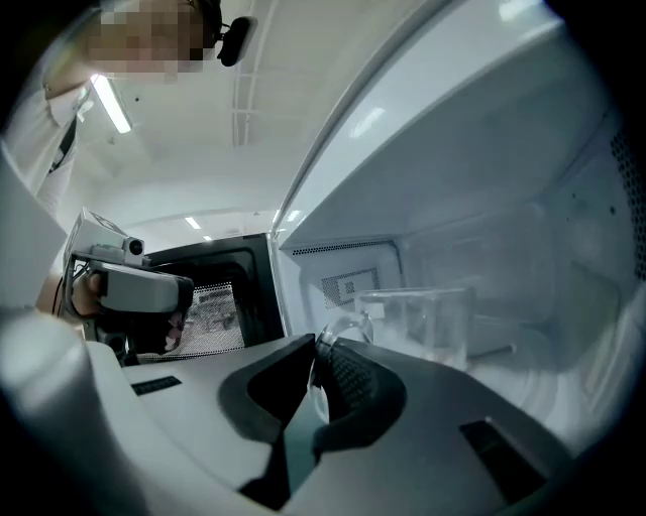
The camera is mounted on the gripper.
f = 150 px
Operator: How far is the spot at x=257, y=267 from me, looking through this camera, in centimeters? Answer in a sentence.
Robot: The range from the camera to the spot at x=257, y=267 is 20.4 cm.
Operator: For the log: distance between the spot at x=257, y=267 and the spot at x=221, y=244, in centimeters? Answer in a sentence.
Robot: Measured point to point, the spot at x=257, y=267 and the spot at x=221, y=244 are 5.9 cm apart.
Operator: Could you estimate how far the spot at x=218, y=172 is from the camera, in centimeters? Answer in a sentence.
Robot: The spot at x=218, y=172 has a depth from the camera of 204.9 cm.
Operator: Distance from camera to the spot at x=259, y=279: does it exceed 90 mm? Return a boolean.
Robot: true
